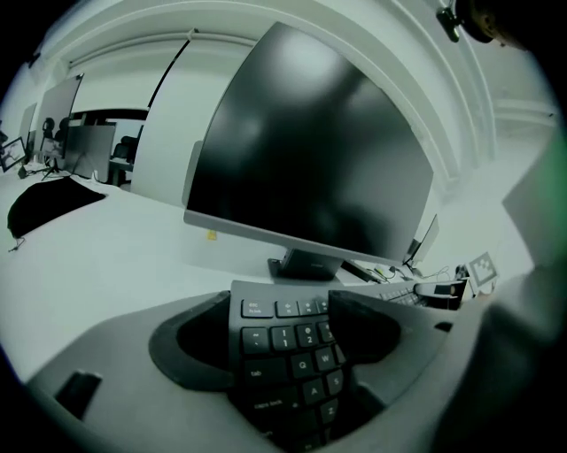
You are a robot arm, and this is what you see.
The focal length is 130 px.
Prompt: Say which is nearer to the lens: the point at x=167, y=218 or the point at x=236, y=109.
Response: the point at x=236, y=109

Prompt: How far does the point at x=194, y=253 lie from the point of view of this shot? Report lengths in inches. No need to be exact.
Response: 10 inches

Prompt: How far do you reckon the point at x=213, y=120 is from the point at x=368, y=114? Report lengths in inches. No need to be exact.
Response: 9 inches

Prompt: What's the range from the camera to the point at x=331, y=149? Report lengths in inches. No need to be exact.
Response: 6 inches

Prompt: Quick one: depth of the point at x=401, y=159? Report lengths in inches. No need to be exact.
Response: 8 inches

